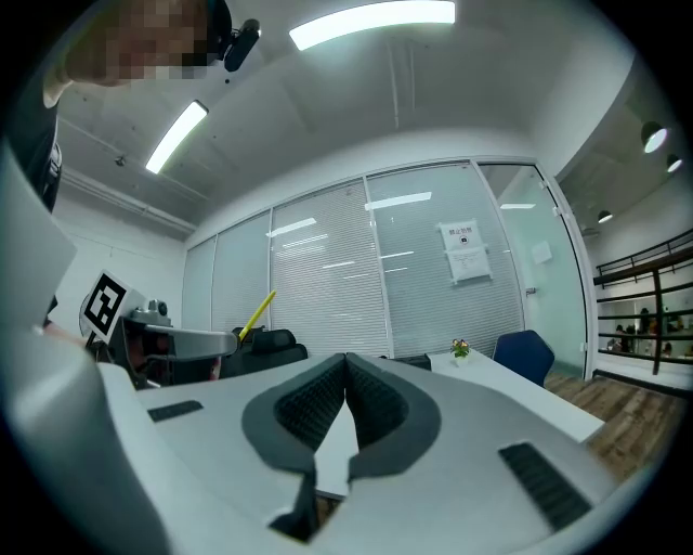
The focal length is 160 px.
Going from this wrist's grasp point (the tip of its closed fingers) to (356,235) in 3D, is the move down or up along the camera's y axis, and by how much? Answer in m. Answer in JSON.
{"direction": "up", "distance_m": 0.387}

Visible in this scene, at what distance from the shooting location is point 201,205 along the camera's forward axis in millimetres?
2363

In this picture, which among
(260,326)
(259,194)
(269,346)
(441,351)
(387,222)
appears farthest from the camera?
(259,194)

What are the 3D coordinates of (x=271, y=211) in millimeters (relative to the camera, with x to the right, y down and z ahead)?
(-841, -717, 1675)

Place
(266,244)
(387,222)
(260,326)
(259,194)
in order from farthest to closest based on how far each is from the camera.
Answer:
(259,194), (266,244), (260,326), (387,222)

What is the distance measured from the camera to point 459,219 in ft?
3.64

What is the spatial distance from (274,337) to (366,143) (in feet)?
6.95

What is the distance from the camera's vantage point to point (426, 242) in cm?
116.8

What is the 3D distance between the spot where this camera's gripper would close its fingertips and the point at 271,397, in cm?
5.9

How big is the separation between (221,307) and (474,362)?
2430mm

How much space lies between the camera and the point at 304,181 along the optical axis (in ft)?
5.34

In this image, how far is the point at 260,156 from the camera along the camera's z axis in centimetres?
201.9

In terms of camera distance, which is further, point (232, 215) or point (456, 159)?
point (232, 215)

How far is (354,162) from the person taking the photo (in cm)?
148.9

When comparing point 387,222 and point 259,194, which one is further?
point 259,194

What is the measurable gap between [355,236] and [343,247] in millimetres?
135

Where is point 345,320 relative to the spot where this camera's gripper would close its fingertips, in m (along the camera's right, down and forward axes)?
(0.007, 0.294, 1.131)

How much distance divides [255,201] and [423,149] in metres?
2.03

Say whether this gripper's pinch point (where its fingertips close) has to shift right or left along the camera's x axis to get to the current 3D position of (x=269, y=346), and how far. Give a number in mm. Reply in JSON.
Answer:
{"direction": "left", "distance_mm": 575}

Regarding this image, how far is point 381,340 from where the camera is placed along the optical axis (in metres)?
1.13

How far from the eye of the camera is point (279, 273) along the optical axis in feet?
4.91

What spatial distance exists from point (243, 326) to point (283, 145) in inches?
96.49

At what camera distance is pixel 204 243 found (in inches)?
81.30

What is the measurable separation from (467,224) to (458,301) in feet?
1.99

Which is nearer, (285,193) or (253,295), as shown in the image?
(253,295)

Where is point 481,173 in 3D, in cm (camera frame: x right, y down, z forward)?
(122.6, -92.1, 107.9)

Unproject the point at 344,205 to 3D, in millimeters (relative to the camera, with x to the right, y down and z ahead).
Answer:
(-10, -648, 1434)
